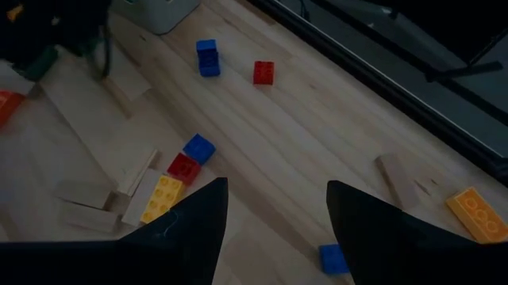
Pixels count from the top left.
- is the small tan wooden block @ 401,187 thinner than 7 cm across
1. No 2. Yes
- 2
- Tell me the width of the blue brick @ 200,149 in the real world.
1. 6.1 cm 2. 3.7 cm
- 2
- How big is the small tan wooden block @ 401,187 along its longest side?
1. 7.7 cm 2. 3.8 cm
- 1
